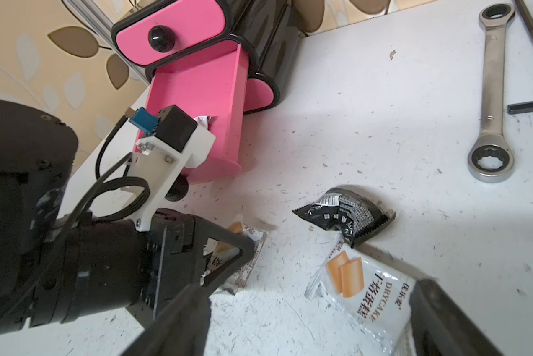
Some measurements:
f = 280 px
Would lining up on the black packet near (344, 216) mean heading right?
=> Yes
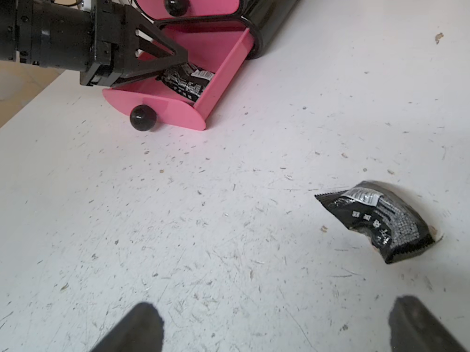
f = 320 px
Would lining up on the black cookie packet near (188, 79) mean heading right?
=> No
